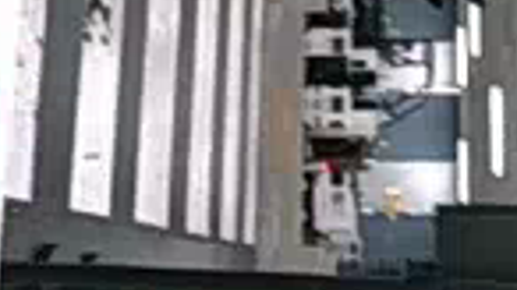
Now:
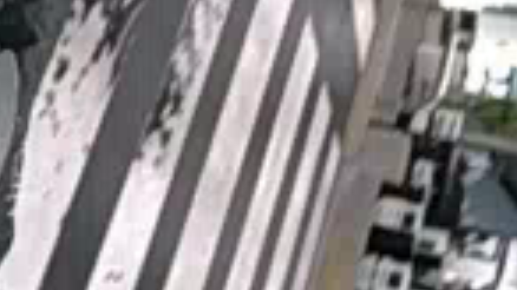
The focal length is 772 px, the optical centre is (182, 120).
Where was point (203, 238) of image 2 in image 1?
[160, 102]
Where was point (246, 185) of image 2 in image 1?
[186, 44]
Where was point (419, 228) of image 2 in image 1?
[349, 49]
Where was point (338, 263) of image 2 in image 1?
[282, 100]
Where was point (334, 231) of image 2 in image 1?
[273, 70]
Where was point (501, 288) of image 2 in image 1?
[433, 87]
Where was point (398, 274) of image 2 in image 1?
[339, 97]
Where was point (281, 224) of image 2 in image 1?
[226, 75]
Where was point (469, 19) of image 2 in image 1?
out of view
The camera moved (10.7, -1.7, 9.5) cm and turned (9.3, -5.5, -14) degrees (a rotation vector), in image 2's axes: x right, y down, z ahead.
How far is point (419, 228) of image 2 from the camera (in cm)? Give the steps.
Match in image 1: (349, 49)
Lens distortion: small
Without the rotation = (349, 49) rotated by (-9.3, 5.5, 14) degrees = (426, 226)
Shift in x = 426 - 419 = 7 px, too small to triangulate
Depth: about 980.6 cm
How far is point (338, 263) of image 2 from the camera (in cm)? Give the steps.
Match in image 1: (282, 100)
Lens distortion: small
Without the rotation = (282, 100) rotated by (-9.3, 5.5, 14) degrees = (346, 260)
Shift in x = 346 - 338 = 8 px, too small to triangulate
Depth: about 733.6 cm
